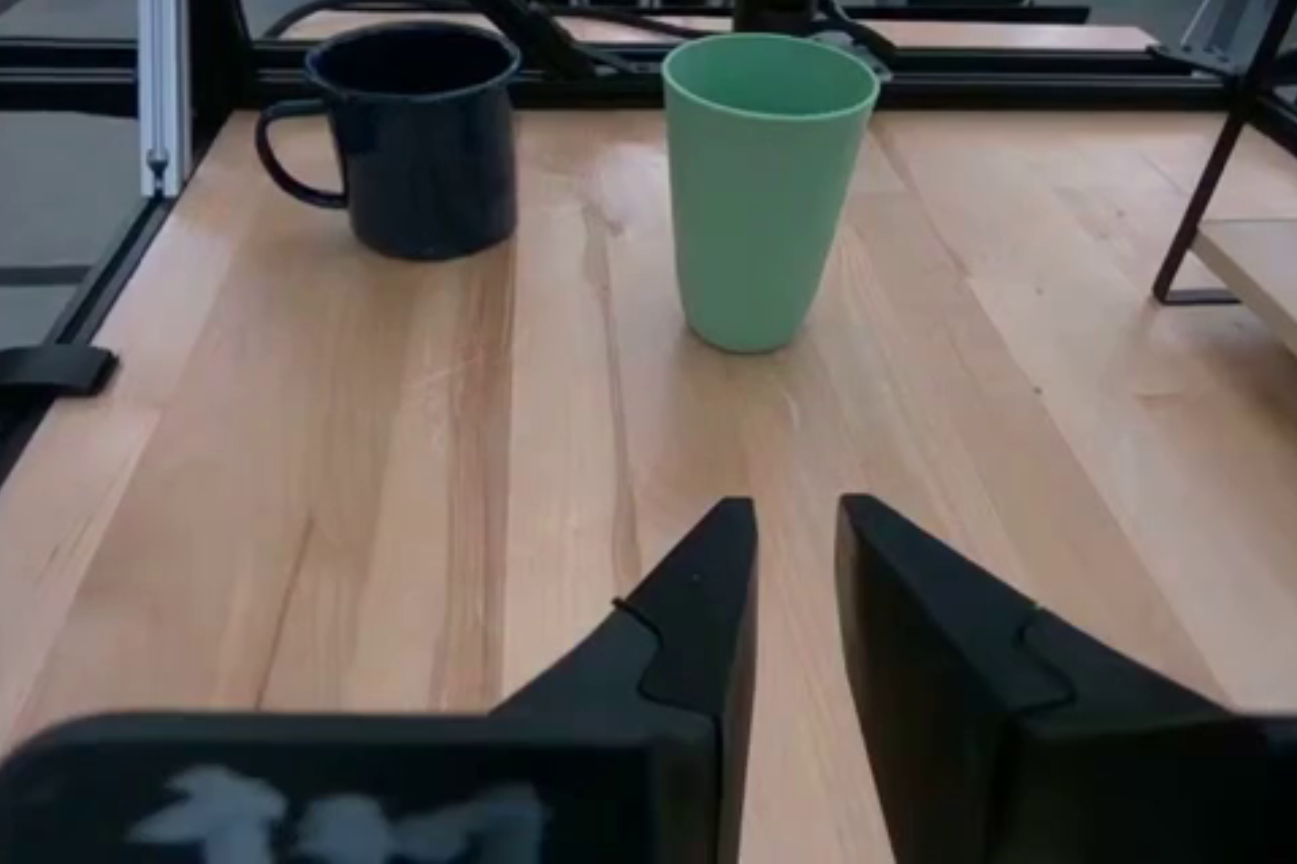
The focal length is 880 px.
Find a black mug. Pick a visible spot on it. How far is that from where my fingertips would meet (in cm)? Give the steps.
Where the fingertips would meet: pixel (792, 527), depth ≈ 10.9 cm
Black mug: pixel (407, 120), depth ≈ 39.1 cm
Ahead = object depth − fingertip depth = 39.1 − 10.9 = 28.2 cm
Right of the fingertips ≈ -14.5 cm
Down from the fingertips ≈ -13.4 cm
Straight-line distance = √(ahead² + right² + down²) = √(28.2² + (-14.5)² + (-13.4)²) = 34.4 cm
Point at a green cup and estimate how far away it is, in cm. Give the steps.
Position in the image: (743, 79)
Edge pixels: (694, 331), (783, 35)
Size in pixels = √((783 − 694)² + (331 − 35)²) = 309 px
True size ≈ 13.4 cm
Distance = focal length × true size / size in pixels = 880 × 13.4 / 309 = 38.2 cm
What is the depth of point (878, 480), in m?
0.350
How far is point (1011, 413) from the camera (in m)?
0.386
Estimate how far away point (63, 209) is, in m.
1.954
